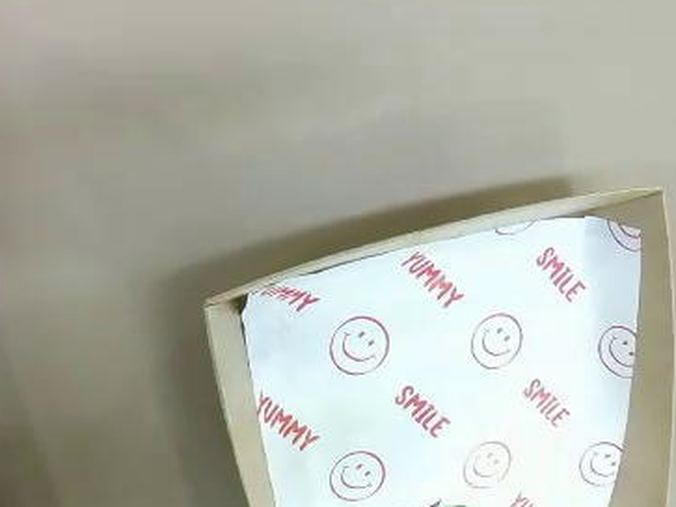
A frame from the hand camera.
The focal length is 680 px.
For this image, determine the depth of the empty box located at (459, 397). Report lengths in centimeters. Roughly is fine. That's 21 centimeters.
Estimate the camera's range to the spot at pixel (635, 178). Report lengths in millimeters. Roughly 216 millimeters from the viewpoint.
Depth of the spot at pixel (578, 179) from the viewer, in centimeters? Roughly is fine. Somewhere near 21 centimeters.
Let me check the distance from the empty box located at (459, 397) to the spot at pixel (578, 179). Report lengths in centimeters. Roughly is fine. I'd say 8 centimeters.
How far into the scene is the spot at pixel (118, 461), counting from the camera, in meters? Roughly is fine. It's roughly 0.19 meters from the lens.
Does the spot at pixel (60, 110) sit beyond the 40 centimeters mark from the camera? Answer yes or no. no
